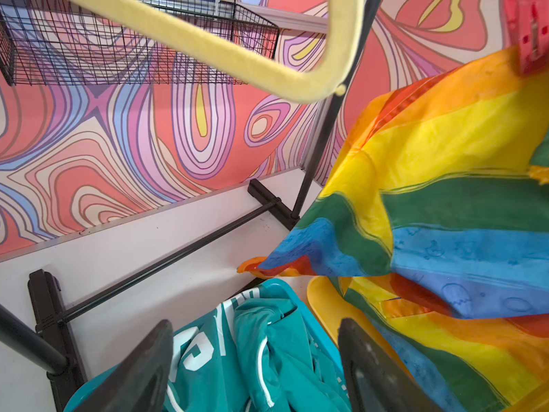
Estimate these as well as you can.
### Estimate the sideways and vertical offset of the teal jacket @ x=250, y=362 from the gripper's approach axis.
Left 0.6cm, then down 18.8cm.

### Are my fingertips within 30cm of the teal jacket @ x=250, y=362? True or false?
True.

